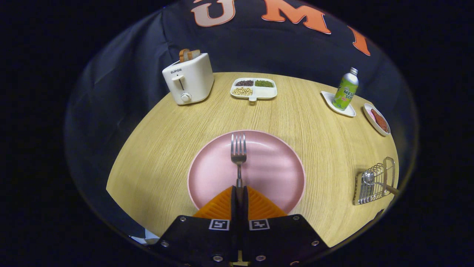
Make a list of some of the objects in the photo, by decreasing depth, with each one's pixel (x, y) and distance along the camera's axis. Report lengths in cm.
- white divided tray: [258, 92]; 37.4 cm
- white toaster: [191, 81]; 29.7 cm
- pink plate: [271, 167]; 21.7 cm

